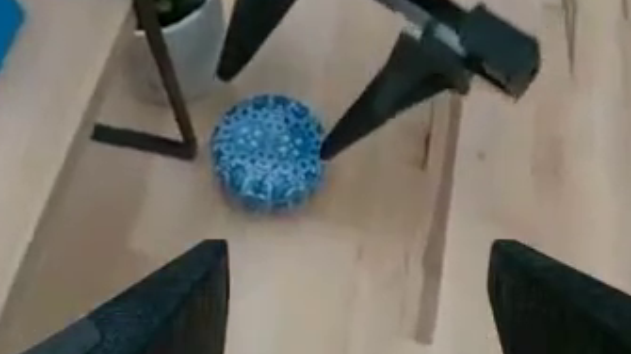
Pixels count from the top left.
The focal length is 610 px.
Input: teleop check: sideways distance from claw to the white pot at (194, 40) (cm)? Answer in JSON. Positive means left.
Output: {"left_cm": 7.4}
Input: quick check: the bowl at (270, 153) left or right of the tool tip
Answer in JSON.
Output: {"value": "left"}
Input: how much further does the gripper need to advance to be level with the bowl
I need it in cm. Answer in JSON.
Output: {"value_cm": 20.9}
